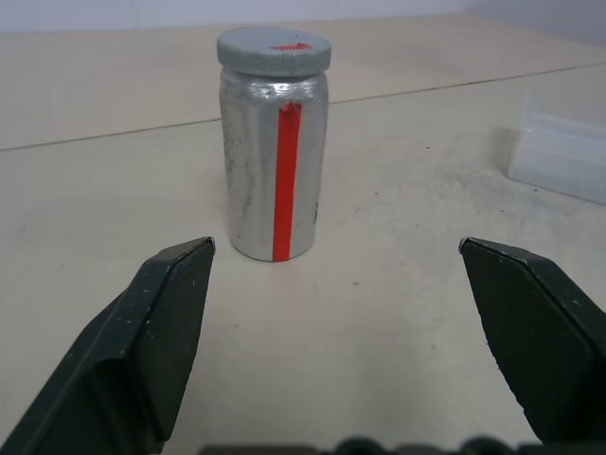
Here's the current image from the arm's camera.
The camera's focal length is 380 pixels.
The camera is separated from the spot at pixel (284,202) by 16.9 cm.
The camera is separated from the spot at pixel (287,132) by 15.2 cm.
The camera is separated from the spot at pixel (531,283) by 7.3 cm.
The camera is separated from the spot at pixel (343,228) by 20.9 cm.
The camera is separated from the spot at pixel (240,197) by 17.3 cm.
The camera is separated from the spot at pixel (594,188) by 24.7 cm.
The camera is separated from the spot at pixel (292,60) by 13.9 cm.
